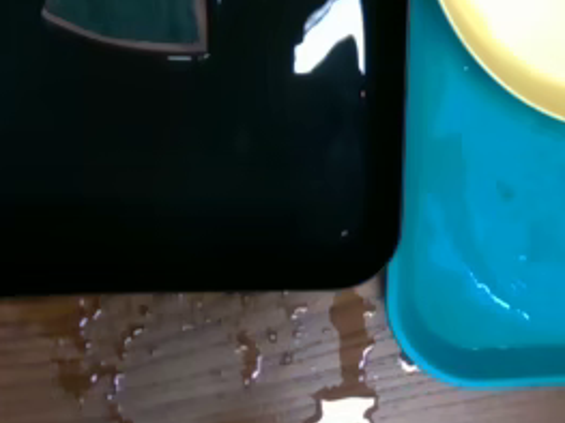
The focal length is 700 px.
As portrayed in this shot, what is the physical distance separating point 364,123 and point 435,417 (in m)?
0.15

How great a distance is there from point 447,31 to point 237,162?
10.2cm

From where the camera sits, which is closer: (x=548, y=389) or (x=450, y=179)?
(x=450, y=179)

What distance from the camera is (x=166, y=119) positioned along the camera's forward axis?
0.29 metres

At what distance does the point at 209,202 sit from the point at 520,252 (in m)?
0.14

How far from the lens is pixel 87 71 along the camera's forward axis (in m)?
0.29

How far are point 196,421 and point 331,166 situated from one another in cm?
13.4

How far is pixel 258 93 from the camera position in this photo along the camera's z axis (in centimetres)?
28.9

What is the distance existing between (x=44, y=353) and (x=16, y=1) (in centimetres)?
14.3

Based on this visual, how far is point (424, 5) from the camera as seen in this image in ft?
0.92

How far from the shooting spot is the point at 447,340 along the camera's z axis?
31.8 cm

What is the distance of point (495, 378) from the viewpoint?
0.31 meters

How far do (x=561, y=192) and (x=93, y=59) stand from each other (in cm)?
20.2

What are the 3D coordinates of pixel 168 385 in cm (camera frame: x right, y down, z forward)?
(-4.9, 7.8, 32.6)

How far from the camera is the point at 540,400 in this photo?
33.2 centimetres

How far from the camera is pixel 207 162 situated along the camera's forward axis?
29.6 centimetres

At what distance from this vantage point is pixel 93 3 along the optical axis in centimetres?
28.0

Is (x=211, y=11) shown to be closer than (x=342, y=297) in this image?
Yes

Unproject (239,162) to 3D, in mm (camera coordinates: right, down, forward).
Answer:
(-16, -20, 296)

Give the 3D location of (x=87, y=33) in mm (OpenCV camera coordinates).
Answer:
(-70, -66, 282)
